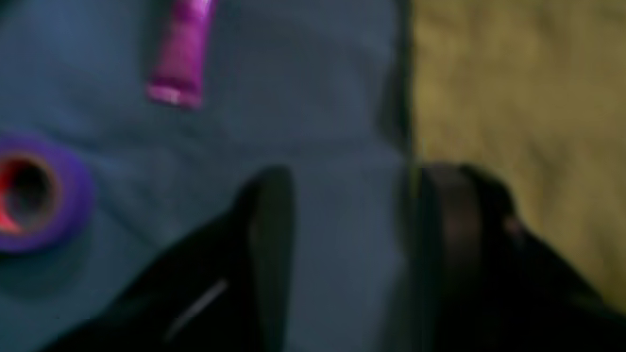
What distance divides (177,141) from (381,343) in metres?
0.13

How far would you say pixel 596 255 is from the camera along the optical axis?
21.6 cm

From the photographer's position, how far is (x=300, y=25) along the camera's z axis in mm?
255

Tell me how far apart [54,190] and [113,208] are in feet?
0.08

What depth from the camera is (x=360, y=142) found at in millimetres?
241

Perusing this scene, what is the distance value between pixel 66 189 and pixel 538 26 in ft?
0.74

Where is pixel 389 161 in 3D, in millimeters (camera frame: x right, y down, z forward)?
(36, -6, 238)

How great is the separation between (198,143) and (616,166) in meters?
0.19

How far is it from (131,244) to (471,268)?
0.648 ft

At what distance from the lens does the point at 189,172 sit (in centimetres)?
24.9

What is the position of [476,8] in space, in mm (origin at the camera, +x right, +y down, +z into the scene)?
(77, -77, 244)

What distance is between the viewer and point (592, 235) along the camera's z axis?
8.57 inches

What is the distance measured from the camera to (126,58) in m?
0.26

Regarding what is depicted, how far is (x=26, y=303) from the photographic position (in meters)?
0.25

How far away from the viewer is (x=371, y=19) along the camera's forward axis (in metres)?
0.25

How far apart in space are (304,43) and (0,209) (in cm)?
15.7

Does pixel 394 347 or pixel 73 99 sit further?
pixel 73 99

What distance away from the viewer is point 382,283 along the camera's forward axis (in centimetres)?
22.8

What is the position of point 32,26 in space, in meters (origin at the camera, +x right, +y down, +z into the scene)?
(-0.132, -0.069, 0.271)
